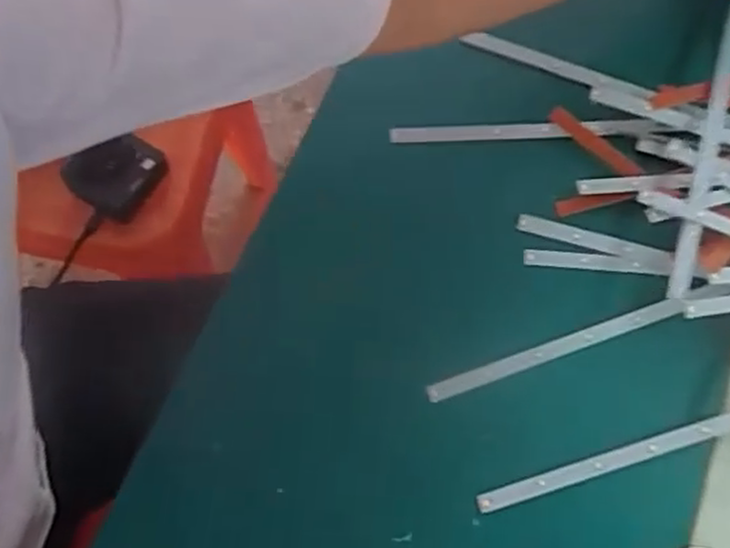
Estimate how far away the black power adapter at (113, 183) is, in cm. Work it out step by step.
Endpoints: (70, 155), (140, 206)
Real span ≈ 8.5 cm
Span in pixels = √((140 − 70)² + (206 − 155)²) = 87 px
Focal length ≈ 720 px
Depth = focal length × real span ÷ span in pixels = 720 × 8.5 ÷ 87 = 70.3 cm
